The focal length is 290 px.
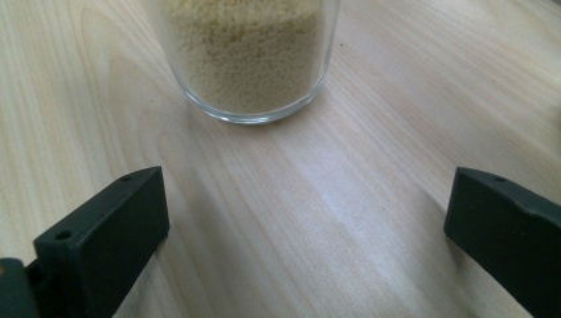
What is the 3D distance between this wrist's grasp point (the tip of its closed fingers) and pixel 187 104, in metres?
0.053

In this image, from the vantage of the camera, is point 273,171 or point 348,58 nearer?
point 273,171

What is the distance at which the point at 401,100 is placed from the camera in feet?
0.379

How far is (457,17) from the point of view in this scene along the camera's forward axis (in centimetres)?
14.0

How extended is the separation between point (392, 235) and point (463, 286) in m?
0.024

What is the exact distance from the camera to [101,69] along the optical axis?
0.393 ft

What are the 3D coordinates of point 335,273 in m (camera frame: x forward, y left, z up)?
(0.086, -0.017, -0.034)

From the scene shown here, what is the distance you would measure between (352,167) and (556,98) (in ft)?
0.308

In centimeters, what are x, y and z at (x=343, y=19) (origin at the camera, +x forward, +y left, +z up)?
(13.8, -3.1, 6.7)

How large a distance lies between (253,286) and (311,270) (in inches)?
0.70

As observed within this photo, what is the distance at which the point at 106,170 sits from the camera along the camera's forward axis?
10.0 cm

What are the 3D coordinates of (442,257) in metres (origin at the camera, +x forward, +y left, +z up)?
(0.088, -0.050, -0.030)

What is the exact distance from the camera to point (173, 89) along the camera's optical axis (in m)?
0.116

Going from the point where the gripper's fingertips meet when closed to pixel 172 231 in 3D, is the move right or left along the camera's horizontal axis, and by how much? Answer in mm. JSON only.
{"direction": "left", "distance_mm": 43}

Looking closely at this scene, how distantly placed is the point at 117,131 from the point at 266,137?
0.056 meters

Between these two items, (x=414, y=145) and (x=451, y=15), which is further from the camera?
(x=451, y=15)

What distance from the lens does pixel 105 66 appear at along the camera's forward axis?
12.0 centimetres

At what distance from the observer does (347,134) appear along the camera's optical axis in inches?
4.23

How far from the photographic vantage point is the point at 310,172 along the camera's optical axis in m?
0.100

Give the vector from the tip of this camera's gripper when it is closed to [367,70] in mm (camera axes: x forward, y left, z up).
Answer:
(10, -28, 44)

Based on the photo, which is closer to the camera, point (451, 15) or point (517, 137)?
point (517, 137)

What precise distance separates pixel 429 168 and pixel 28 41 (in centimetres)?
17.5

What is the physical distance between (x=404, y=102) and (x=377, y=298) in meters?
0.074

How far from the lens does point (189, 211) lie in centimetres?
9.3

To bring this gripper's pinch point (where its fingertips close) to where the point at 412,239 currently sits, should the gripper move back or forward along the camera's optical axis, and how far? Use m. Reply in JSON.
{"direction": "back", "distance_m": 0.022}
